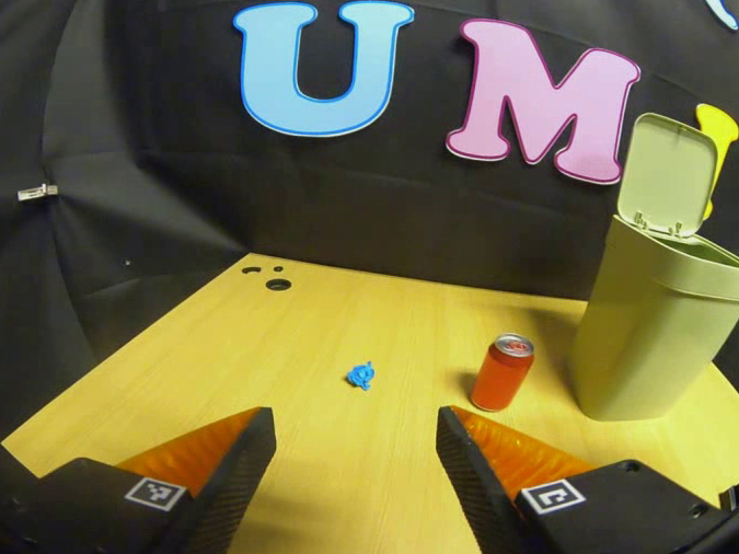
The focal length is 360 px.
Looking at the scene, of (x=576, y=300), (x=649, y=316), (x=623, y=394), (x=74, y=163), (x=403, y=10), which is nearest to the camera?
(x=649, y=316)

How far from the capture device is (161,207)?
69.0 cm

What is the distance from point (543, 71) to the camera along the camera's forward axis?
467 mm

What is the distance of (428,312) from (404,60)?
0.540m

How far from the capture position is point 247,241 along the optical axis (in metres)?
0.784

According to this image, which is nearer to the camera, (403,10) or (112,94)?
(403,10)

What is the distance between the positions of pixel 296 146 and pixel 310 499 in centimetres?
64.6

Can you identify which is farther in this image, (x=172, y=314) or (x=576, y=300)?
(x=576, y=300)

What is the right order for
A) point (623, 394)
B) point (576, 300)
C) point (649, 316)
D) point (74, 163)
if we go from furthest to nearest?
point (576, 300), point (74, 163), point (623, 394), point (649, 316)

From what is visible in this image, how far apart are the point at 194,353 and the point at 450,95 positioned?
0.645 metres

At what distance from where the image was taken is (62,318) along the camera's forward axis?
0.567 m

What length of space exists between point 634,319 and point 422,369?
12.46 inches

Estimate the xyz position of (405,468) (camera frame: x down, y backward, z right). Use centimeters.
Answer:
(24.2, -33.7, 4.2)

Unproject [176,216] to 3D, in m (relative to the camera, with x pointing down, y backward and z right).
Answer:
(-0.156, -0.717, -0.448)

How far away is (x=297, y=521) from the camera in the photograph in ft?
0.831

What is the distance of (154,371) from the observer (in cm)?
41.5

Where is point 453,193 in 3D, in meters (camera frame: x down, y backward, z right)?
(-0.179, -0.637, 0.162)

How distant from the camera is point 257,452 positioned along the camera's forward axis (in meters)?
0.125

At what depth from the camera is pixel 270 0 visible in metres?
0.440

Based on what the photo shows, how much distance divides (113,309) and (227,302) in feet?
1.132

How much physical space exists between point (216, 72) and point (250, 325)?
55.7 cm

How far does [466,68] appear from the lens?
1.634 ft
